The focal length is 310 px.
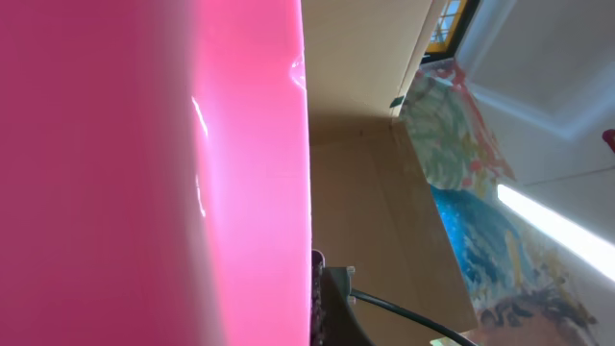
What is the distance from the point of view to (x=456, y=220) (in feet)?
7.874

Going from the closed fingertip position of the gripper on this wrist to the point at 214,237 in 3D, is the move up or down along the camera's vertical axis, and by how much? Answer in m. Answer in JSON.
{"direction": "up", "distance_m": 0.021}

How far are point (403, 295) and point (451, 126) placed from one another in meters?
2.041

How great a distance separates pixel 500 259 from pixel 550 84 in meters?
1.321

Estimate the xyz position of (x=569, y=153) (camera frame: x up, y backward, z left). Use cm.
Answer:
(14.2, -212.6, -180.0)

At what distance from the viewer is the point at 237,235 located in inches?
2.56

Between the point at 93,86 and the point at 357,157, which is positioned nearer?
the point at 93,86

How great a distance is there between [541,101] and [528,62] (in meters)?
0.310

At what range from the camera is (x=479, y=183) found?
98.32 inches

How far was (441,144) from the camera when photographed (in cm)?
256.5

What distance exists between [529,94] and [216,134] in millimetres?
2906

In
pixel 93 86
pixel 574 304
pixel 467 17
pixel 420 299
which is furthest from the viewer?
pixel 467 17

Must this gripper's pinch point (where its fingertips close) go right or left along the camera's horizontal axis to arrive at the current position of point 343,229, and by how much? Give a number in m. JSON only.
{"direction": "right", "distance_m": 0.113}

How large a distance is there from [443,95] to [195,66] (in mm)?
3008

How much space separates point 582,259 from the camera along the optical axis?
6.942 ft

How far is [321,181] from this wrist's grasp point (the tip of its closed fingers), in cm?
93.0

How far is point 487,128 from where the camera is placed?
2.653 meters

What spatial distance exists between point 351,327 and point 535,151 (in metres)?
2.858

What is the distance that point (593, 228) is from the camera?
6.675 feet

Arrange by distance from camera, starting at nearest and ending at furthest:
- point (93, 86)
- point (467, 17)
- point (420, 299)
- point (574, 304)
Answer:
point (93, 86) < point (420, 299) < point (574, 304) < point (467, 17)

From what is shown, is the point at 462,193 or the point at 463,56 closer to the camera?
the point at 462,193

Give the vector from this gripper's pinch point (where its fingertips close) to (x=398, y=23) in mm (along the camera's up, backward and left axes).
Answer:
(340, -536, -185)

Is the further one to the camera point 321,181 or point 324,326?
point 321,181

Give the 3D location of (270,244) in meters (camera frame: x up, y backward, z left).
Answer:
(-0.015, -0.067, 0.008)

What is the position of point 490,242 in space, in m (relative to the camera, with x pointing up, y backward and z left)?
(-0.528, -2.372, -1.397)

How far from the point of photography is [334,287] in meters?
0.079

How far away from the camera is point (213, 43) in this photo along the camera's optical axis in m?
0.062
